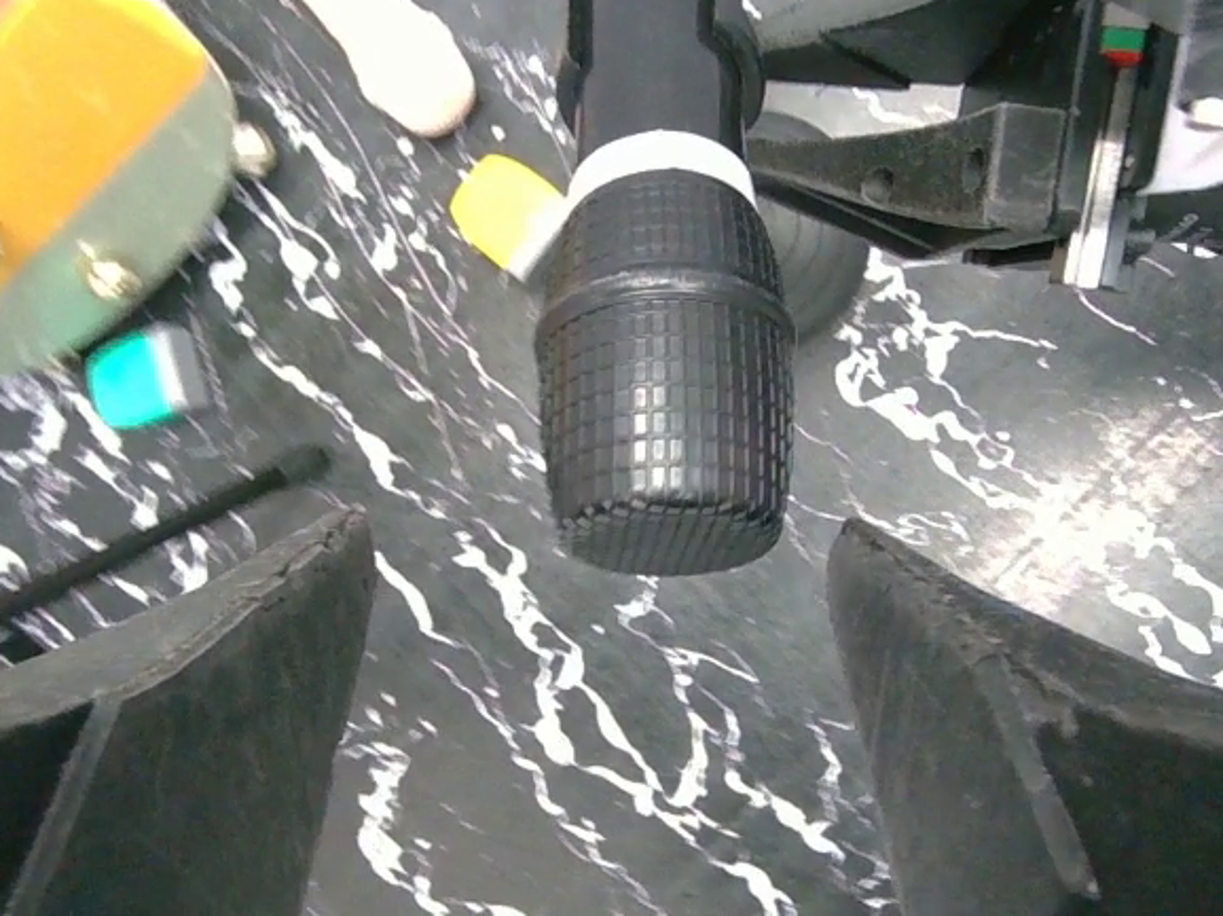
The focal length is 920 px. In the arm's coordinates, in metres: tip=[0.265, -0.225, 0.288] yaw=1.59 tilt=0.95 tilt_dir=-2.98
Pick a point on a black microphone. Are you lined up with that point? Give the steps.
Black microphone: at (663, 377)
Where the gripper would land if lowered vertically: (597, 525)
Gap right in the image ≈ 0.012 m
Gap up in the image ≈ 0.024 m
Image right, in the arm's axes = (cos(yaw), sin(yaw)) = (cos(1.59), sin(1.59)) = (-0.019, 1.000)
Image up, in the arm's axes = (-sin(yaw), cos(yaw)) = (-1.000, -0.019)
Move = gap right · image right + gap up · image up = 0.012 · (-0.019, 1.000) + 0.024 · (-1.000, -0.019) = (-0.024, 0.012) m
New position = tip + move = (0.265, -0.225) + (-0.024, 0.012) = (0.241, -0.213) m
Distance to move = √((-0.024)² + 0.012²) = 0.027 m
Lined up (within 0.02 m)? 0.027 ≥ 0.02, so no
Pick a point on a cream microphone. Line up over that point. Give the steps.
Cream microphone: at (367, 28)
Where the gripper would land if lowered vertically: (597, 525)
Gap right in the image ≈ -0.160 m
Gap up in the image ≈ 0.212 m
Image right, in the arm's axes = (cos(yaw), sin(yaw)) = (cos(1.59), sin(1.59)) = (-0.019, 1.000)
Image up, in the arm's axes = (-sin(yaw), cos(yaw)) = (-1.000, -0.019)
Move = gap right · image right + gap up · image up = -0.160 · (-0.019, 1.000) + 0.212 · (-1.000, -0.019) = (-0.209, -0.164) m
New position = tip + move = (0.265, -0.225) + (-0.209, -0.164) = (0.056, -0.389) m
Distance to move = √((-0.209)² + (-0.164)²) = 0.266 m
Lined up to begin with (within 0.02 m)? 0.266 ≥ 0.02, so no
